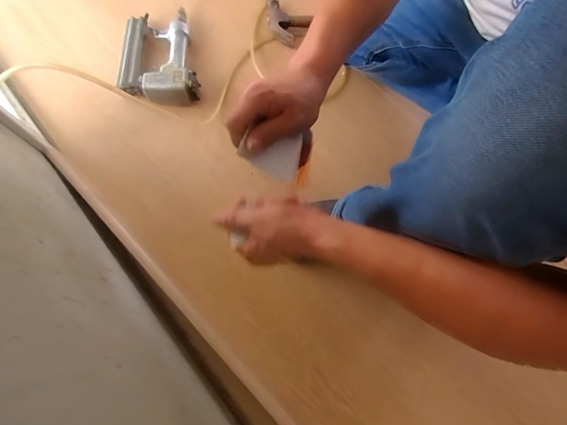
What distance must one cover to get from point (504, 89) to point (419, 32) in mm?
494

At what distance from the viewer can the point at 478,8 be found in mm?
365

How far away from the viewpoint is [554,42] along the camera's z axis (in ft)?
0.48

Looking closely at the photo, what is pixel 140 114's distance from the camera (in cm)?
74.4

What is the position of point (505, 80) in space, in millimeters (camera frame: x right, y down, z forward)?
(111, -67, 161)

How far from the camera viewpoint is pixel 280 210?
365mm

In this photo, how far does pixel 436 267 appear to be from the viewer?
11.97 inches

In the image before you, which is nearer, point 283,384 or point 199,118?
point 283,384

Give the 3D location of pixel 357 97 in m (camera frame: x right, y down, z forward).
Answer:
(0.178, -0.276, 0.776)

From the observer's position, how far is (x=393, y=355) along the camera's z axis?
60.4cm

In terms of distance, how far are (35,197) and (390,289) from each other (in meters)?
0.43

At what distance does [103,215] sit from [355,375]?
1.731 ft

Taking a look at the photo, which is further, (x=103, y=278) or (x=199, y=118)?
(x=199, y=118)

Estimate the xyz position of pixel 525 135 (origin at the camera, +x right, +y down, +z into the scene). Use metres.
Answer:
(0.115, -0.037, 0.155)

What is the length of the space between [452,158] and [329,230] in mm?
170

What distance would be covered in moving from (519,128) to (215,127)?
2.054 feet

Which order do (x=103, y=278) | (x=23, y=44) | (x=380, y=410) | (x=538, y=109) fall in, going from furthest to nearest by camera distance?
(x=23, y=44), (x=380, y=410), (x=103, y=278), (x=538, y=109)

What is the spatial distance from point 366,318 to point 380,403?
0.14 meters

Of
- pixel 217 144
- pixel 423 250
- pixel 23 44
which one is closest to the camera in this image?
pixel 423 250

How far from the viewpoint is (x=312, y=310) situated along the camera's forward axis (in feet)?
2.04

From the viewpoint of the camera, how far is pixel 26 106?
73.3 cm

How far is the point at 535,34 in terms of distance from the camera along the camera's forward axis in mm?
152

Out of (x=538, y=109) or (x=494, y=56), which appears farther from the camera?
(x=494, y=56)
